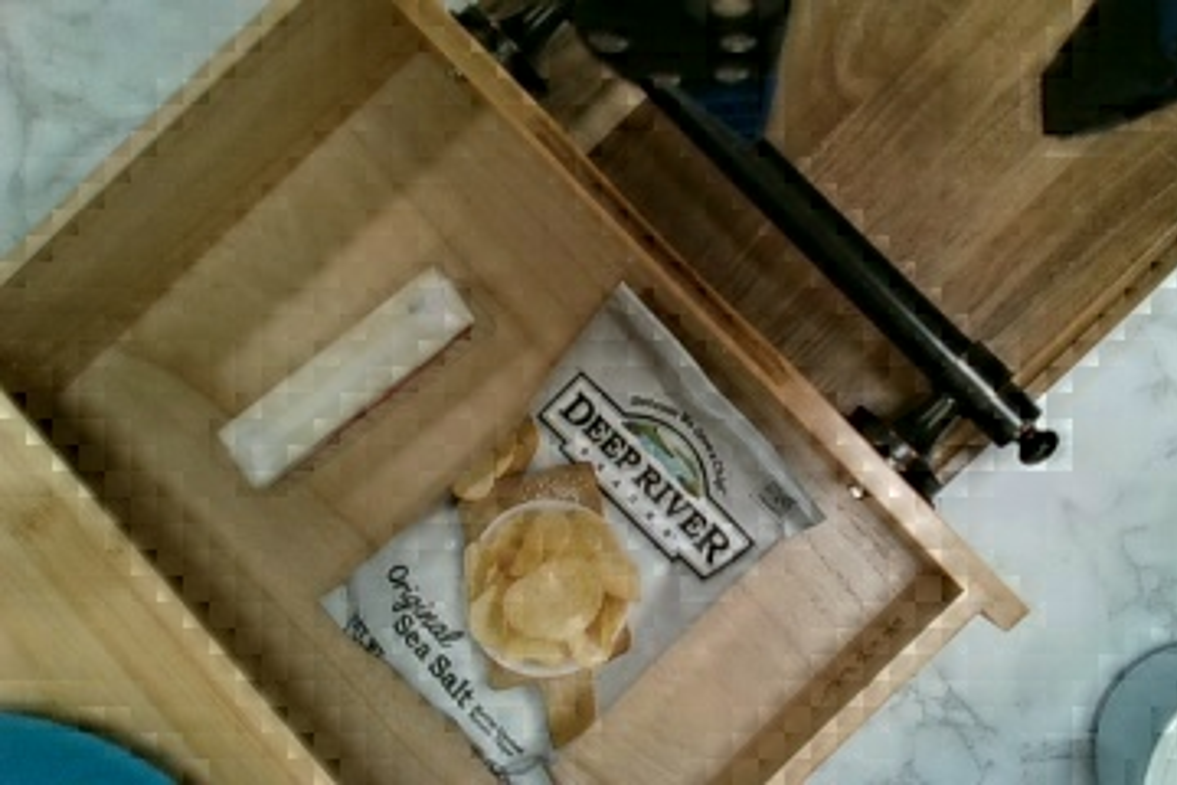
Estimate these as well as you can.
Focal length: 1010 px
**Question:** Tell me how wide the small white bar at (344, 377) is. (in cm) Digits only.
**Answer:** 2.9

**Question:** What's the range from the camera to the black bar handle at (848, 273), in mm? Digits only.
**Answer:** 392

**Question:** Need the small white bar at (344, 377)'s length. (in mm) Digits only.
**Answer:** 121

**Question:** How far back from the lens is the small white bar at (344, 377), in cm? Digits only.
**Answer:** 43.1

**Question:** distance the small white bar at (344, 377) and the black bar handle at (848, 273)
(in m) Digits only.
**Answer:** 0.217

